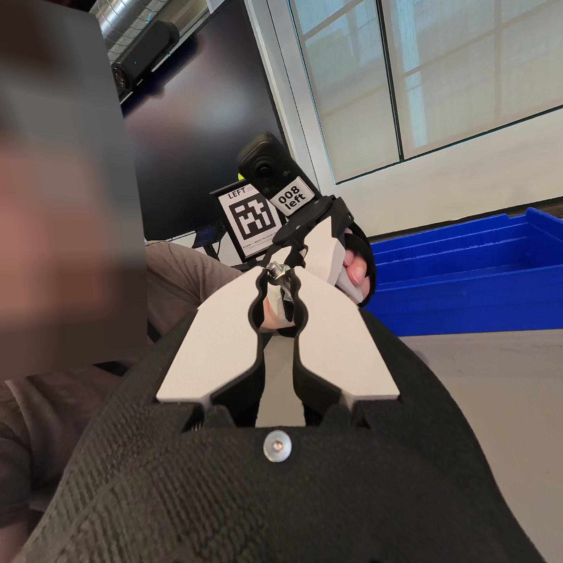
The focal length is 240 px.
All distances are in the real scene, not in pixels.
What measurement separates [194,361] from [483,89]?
3.101m

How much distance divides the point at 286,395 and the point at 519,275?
1.146 feet

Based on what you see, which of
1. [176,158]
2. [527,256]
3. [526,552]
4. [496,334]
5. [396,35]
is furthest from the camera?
[396,35]

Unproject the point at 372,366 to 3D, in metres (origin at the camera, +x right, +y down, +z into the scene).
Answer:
(0.028, 0.026, 0.072)

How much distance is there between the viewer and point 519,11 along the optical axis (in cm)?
176.6

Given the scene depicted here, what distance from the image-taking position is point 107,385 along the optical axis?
347 mm

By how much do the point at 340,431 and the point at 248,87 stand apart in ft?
5.460

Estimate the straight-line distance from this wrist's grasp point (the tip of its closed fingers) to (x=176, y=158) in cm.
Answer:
192.1

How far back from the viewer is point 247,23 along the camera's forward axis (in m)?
1.156

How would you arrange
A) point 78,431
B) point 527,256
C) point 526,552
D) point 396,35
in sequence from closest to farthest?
point 526,552 → point 78,431 → point 527,256 → point 396,35

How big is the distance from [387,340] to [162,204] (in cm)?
222.5

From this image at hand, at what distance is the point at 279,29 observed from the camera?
2.276m

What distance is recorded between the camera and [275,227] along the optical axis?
3.356ft

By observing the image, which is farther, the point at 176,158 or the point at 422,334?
the point at 176,158

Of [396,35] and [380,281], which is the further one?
[396,35]

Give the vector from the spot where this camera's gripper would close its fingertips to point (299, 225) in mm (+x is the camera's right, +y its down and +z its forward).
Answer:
(19, -47, 79)

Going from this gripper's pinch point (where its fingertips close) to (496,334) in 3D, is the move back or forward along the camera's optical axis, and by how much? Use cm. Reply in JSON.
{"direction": "forward", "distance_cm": 19.3}

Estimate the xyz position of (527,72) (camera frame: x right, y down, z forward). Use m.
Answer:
(1.960, -1.667, 1.885)

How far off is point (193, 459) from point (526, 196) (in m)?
3.214

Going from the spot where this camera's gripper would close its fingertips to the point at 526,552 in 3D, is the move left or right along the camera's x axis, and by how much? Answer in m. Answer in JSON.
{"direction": "right", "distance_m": 0.043}

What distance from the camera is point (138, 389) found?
65 mm

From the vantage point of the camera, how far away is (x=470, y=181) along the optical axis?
89.64 inches

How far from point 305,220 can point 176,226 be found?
204.7 cm

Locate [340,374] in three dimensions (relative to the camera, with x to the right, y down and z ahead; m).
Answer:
(0.017, 0.028, 0.070)

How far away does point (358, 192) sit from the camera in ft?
8.864

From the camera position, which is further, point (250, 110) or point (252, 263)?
point (252, 263)

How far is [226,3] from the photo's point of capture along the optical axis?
114.9 centimetres
